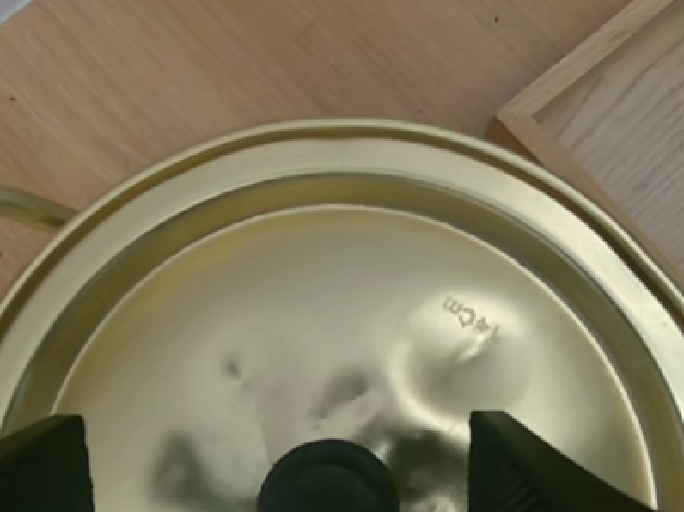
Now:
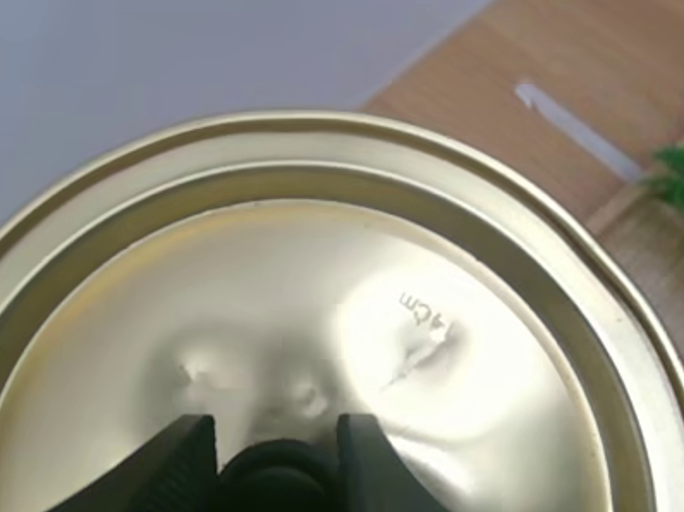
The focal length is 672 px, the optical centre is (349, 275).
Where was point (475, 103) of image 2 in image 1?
out of view
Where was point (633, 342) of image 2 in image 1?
moved
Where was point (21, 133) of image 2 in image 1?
out of view
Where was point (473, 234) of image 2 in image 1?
moved
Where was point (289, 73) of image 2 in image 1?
out of view
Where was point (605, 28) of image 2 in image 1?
out of view
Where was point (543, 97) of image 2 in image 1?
out of view
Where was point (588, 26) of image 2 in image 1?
out of view
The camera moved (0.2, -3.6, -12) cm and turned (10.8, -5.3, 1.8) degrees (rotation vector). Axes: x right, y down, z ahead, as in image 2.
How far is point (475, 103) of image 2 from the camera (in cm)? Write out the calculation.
Same point in image 1: out of view, so can't triangulate
Depth by eye: about 39.4 cm
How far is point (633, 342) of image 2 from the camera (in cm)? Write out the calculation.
Same point in image 1: it moved, so can't triangulate
Depth by eye: about 13.3 cm
